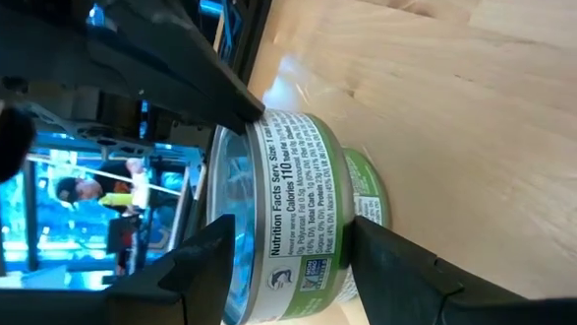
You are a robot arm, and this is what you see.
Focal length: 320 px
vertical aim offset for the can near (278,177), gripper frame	0.8 inches up
